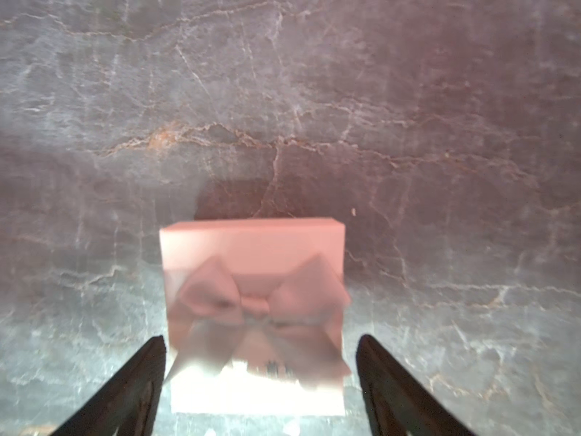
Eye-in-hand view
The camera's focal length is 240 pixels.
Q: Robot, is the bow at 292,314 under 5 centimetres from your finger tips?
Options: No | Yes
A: Yes
